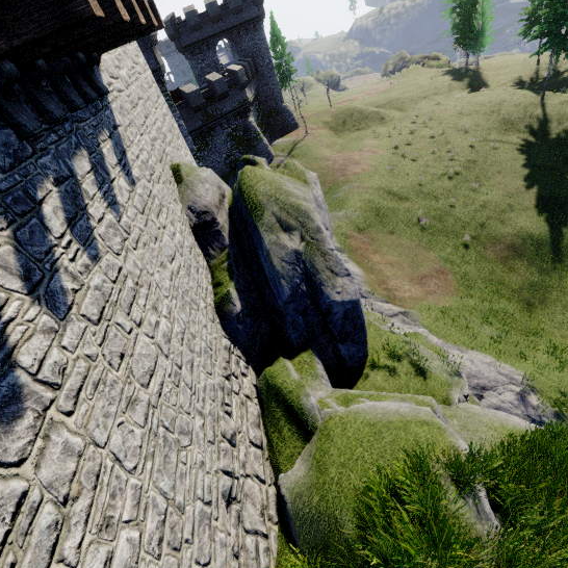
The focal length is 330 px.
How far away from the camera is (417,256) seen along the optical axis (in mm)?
23904

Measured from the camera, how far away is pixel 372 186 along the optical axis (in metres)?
28.9

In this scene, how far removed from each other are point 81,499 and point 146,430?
1.38 m

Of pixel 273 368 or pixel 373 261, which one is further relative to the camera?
pixel 373 261

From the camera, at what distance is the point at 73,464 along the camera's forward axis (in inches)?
128

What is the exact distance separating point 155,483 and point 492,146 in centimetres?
4059

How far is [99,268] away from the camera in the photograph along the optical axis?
490 cm

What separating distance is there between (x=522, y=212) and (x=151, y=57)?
31496 millimetres

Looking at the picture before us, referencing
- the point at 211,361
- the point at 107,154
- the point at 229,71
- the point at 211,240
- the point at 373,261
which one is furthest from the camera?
the point at 229,71

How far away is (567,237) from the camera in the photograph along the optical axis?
24864 millimetres

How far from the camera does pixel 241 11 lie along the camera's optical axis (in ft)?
126

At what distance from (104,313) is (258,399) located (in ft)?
18.7

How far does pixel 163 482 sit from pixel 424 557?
3.82 meters

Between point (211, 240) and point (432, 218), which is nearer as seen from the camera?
point (211, 240)

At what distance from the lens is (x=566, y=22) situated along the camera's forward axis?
30642 mm

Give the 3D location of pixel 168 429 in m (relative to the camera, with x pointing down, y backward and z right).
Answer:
(2.24, -5.11, -1.78)

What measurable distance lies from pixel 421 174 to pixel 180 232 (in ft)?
93.9

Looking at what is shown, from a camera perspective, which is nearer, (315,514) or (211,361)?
(315,514)

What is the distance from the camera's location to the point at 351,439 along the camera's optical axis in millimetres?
7285

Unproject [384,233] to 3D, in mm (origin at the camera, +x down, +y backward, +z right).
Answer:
(-3807, -25286, 7630)

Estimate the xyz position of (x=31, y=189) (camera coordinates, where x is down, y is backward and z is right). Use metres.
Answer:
(-1.15, -4.12, -3.09)

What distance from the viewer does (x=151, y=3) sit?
24.1 feet

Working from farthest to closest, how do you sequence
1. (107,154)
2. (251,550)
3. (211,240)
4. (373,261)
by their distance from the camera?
1. (373,261)
2. (211,240)
3. (107,154)
4. (251,550)
